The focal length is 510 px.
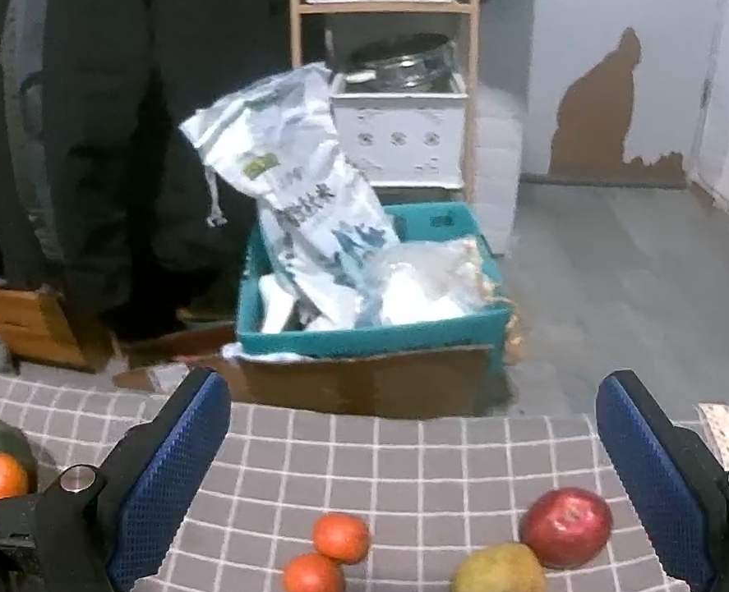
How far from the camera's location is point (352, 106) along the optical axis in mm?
759

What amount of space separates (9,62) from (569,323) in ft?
3.981

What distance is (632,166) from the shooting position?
1.617m

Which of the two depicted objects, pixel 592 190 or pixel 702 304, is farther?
pixel 592 190

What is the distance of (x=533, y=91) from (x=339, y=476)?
145.4cm

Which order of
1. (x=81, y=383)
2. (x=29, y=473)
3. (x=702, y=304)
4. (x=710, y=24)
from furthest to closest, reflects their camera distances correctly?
(x=710, y=24) → (x=702, y=304) → (x=81, y=383) → (x=29, y=473)

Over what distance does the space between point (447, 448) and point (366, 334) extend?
0.211m

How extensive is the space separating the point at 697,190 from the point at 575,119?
0.571 meters

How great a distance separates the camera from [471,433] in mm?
450

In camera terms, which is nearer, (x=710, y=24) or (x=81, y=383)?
(x=81, y=383)

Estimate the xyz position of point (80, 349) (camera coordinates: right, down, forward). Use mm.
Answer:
(-608, 127, 964)

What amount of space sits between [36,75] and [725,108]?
191.6 centimetres

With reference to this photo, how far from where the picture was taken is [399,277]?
66.8 cm

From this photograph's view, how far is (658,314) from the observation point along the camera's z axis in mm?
1106

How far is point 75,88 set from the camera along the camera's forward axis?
546mm

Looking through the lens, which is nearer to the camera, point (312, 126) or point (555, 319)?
point (312, 126)

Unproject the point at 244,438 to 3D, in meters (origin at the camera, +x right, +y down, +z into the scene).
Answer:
(-0.116, 0.138, 0.466)

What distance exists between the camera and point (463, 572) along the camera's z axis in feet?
1.049

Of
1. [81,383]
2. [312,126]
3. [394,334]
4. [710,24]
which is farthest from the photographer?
[710,24]

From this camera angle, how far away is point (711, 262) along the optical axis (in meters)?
1.256

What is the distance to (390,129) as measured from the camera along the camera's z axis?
0.781m

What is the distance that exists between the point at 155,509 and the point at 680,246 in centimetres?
161.6

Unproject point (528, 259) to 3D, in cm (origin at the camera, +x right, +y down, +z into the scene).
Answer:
(44.3, -9.4, 132.8)
